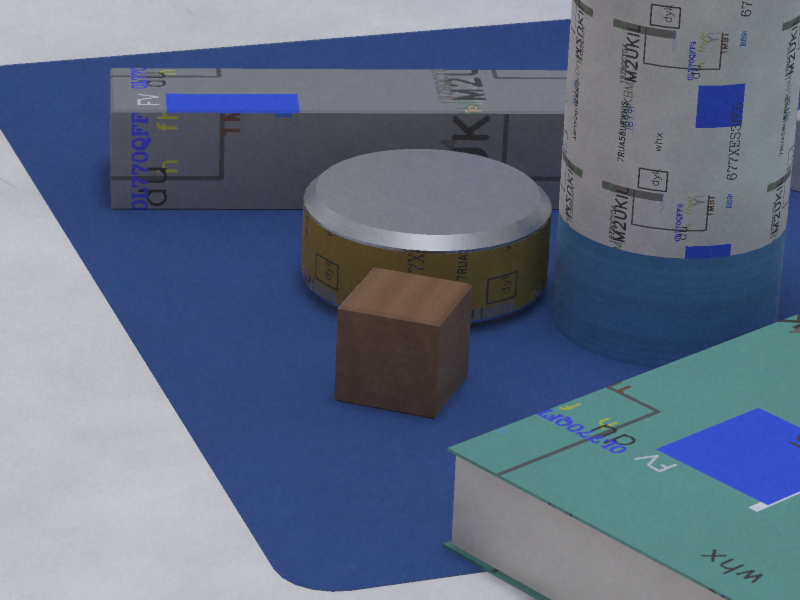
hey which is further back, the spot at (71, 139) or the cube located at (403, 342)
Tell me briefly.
Probably the spot at (71, 139).
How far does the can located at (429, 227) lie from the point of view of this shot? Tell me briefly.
The can located at (429, 227) sits about 1047 mm away.
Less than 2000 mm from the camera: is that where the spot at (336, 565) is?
Yes.
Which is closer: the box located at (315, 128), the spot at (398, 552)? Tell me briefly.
Pretty sure it's the spot at (398, 552).
